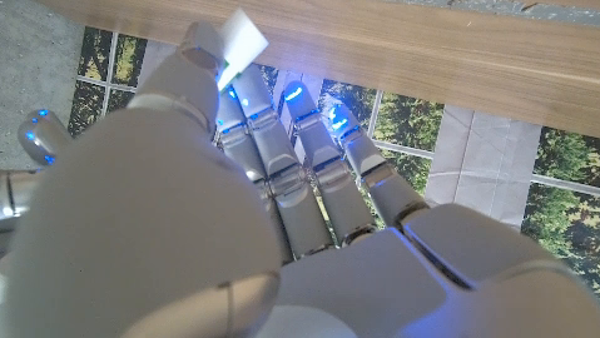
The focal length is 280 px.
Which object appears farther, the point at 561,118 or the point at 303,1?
the point at 561,118

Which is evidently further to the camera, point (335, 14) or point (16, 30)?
point (16, 30)

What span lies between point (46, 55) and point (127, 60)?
187 mm

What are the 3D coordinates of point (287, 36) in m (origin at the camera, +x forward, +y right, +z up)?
(0.431, -0.018, 0.183)

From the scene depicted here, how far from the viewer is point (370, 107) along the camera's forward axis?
0.527 m

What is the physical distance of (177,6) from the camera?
458 millimetres

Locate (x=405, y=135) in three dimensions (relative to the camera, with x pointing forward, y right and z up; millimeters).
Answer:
(501, 191, 54)

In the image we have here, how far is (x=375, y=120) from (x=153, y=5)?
0.420 m

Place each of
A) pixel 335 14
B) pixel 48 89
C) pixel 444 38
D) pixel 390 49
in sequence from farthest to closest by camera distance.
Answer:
pixel 48 89 > pixel 390 49 > pixel 335 14 > pixel 444 38

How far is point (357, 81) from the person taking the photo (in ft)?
1.700

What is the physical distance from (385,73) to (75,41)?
818 millimetres

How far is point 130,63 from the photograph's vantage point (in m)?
0.741

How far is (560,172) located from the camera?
1.381 feet

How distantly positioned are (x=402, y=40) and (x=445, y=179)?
0.244 meters

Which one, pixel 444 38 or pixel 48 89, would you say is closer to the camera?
pixel 444 38

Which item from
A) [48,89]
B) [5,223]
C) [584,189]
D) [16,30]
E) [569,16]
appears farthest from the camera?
[48,89]

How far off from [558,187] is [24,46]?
1.118 meters

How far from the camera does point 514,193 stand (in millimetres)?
437

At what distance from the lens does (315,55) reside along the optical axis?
1.519 ft

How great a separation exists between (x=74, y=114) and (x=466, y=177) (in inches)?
37.94

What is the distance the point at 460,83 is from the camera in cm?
39.0

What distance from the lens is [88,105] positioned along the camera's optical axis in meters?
0.779

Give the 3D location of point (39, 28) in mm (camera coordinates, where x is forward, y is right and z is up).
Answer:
(709, -624, 310)
